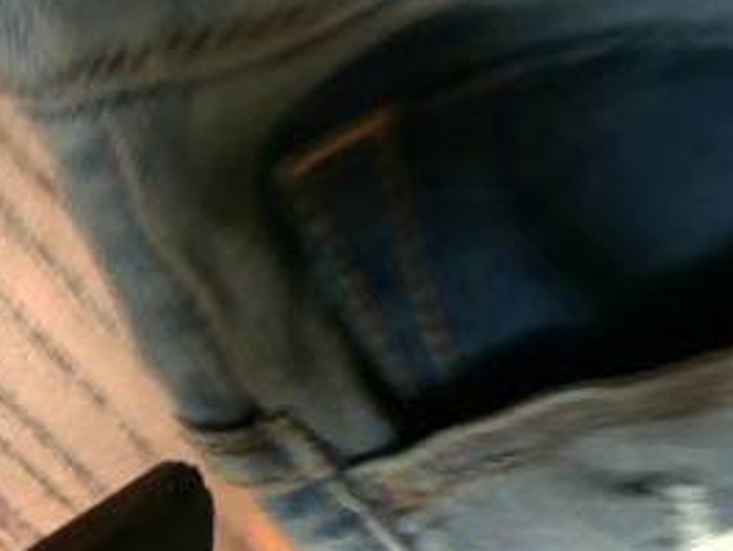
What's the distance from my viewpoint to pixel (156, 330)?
I'd estimate 4.8 in.
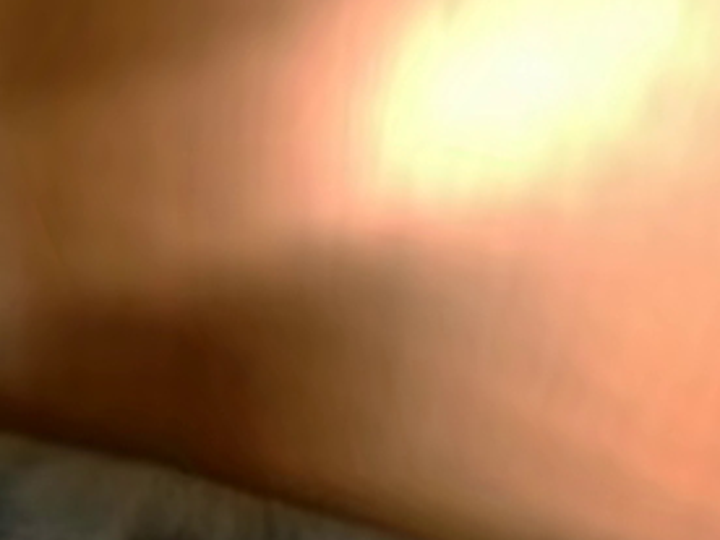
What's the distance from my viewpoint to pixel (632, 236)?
I'd estimate 3.5 in.
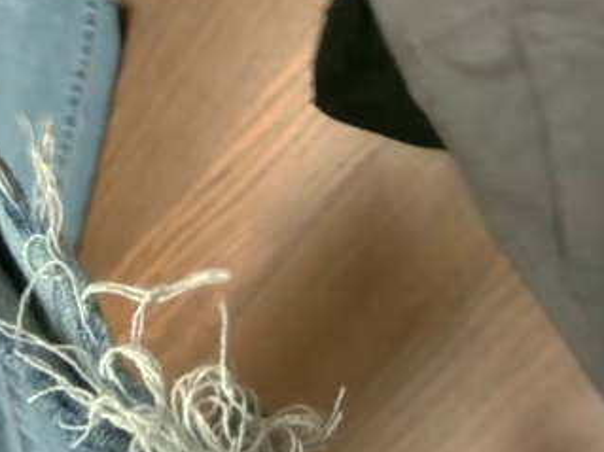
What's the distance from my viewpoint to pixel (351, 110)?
I'd estimate 14.4 in.
